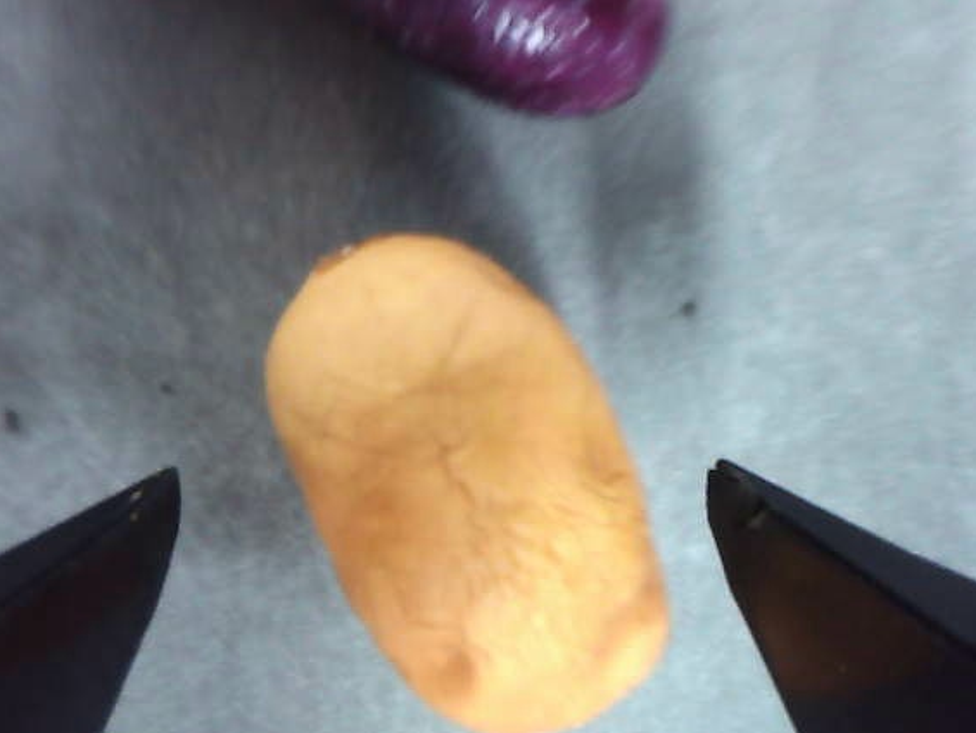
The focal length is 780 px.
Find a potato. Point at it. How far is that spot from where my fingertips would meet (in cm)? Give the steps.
Where the fingertips would meet: pixel (446, 490), depth ≈ 13.3 cm
Potato: pixel (465, 478), depth ≈ 12.0 cm
Ahead = object depth - fingertip depth = 12.0 - 13.3 = -1.3 cm
Right of the fingertips ≈ 0.3 cm
Down from the fingertips ≈ -0.4 cm
Distance = sqrt(ahead^2 + right^2 + down^2) = sqrt((-1.3)^2 + 0.3^2 + (-0.4)^2) = 1.4 cm
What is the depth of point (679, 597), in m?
0.19
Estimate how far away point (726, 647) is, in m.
0.20
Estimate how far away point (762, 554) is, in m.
0.11
